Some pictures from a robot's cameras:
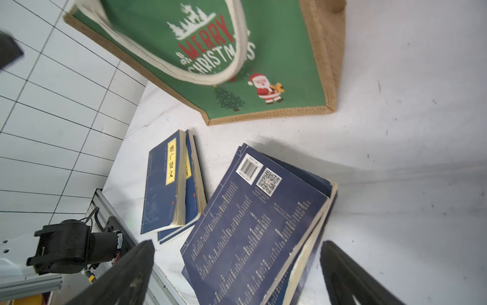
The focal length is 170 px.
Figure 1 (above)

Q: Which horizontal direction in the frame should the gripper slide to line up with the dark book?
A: Left.
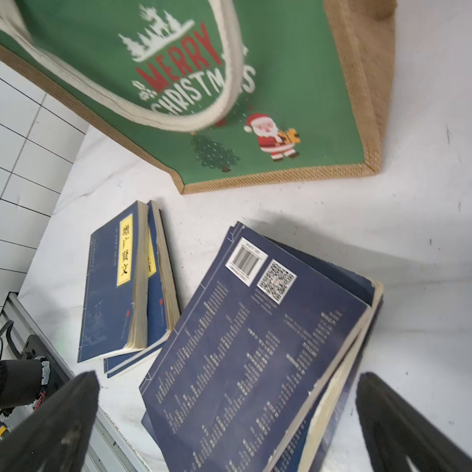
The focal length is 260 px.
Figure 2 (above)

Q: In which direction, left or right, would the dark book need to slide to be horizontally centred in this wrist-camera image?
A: Right.
